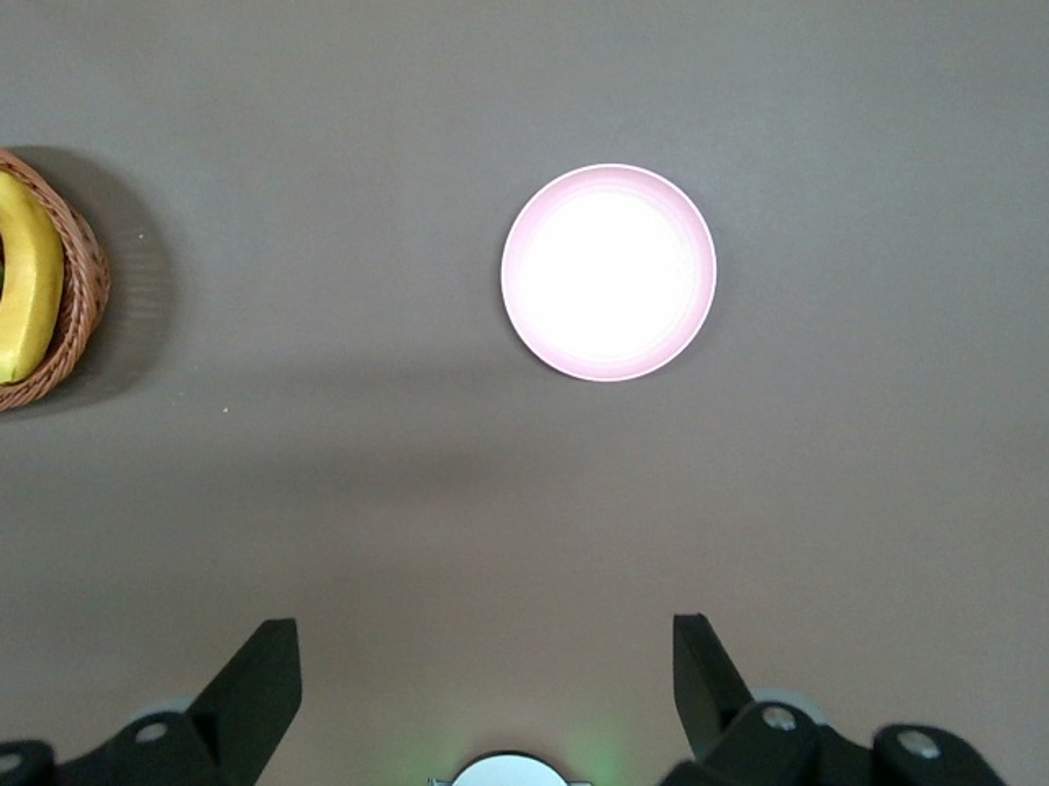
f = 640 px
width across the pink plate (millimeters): 196
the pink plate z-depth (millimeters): 589
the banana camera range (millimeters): 547
